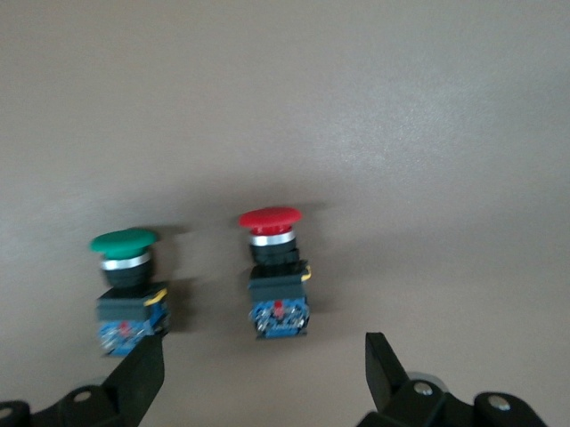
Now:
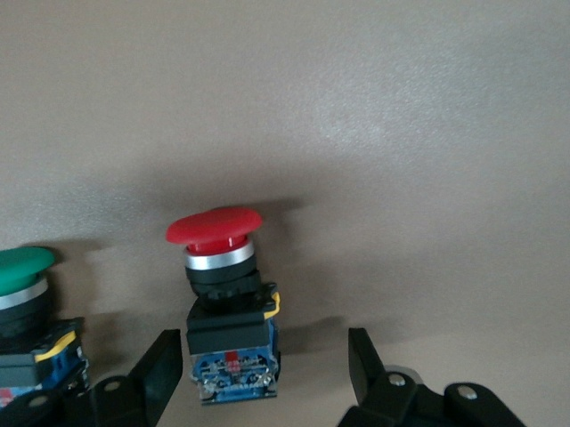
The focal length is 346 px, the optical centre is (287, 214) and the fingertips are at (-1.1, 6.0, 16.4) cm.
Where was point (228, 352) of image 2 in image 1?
[276, 302]
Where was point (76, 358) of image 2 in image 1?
[162, 310]
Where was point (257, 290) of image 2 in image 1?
[297, 262]
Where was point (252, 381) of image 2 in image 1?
[291, 322]
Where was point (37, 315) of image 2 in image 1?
[144, 275]
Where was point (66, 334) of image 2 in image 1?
[161, 290]
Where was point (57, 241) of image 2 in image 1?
[155, 226]
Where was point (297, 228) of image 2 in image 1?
[323, 222]
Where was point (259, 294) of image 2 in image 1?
[297, 265]
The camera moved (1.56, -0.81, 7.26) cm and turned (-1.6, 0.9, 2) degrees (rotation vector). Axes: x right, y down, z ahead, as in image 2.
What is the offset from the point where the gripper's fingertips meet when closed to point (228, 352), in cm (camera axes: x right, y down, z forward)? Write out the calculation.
Same point in image 1: (276, 302)
Lens distortion: small
Corrected for the turn = (276, 302) rotated by (1.6, -0.9, -2) degrees = (274, 292)
Parallax in y = 292 - 352 = -60 px
Pixels from centre = 292 - 214 = 78 px
Depth = (focal length × move down - pixels from centre × move ahead) / parallax = (346 × (-0.81) - 78 × 7.26) / (-60) = (-280.26 - 566.28) / (-60) = -846.54 / (-60) = 14.1 cm
Right of the camera = (x - centre x) × depth / focal length = (228 - 287) × 14.1 / 346 = -2.4 cm
Down from the camera = (y - centre y) × depth / focal length = (352 - 214) × 14.1 / 346 = 5.6 cm
From the fingertips = (right, down, depth) - fingertips = (-2.4, 5.6, 14.1) - (-1.1, 6.0, 16.4) = (-1.3, -0.4, -2.3) cm
If I closed now, would that point be between the fingertips? yes
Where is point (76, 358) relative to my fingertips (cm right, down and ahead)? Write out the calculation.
Same point in image 1: (162, 310)
Lens distortion: small
Corrected for the turn = (162, 310) rotated by (1.6, -0.9, -2) degrees = (160, 305)
Parallax in x = 160 - 76 = 84 px
Pixels from centre = 160 - 287 = -127 px
Depth = (focal length × move right - pixels from centre × move ahead) / parallax = (346 × 1.56 - (-127) × 7.26) / 84 = (539.76 - (-922.02)) / 84 = 1461.78 / 84 = 17.4 cm
Right of the camera ≈ -10.8 cm
Down from the camera ≈ 7.4 cm
From the fingertips = (right, down, depth) - fingertips = (-10.8, 7.4, 17.4) - (-1.1, 6.0, 16.4) = (-9.7, 1.4, 1.0) cm
If I closed now, would that point be between the fingertips? no
